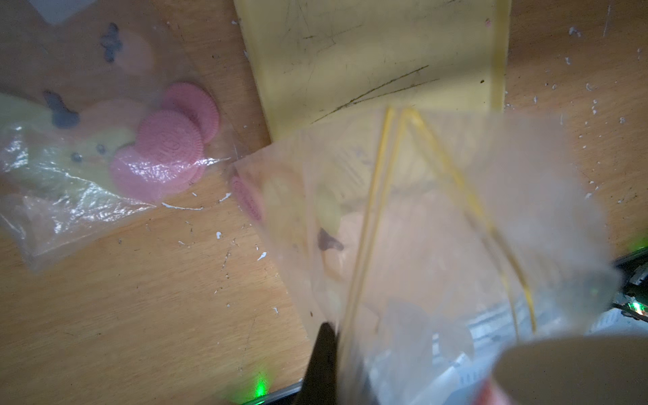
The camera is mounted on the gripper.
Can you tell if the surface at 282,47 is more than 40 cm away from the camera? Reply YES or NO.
NO
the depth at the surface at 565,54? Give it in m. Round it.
About 0.23 m from the camera.
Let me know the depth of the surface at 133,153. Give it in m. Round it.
0.17 m, roughly.
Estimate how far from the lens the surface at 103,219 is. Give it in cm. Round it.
19 cm from the camera.
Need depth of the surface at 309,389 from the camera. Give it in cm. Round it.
Its depth is about 6 cm.
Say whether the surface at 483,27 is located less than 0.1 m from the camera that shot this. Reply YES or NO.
NO
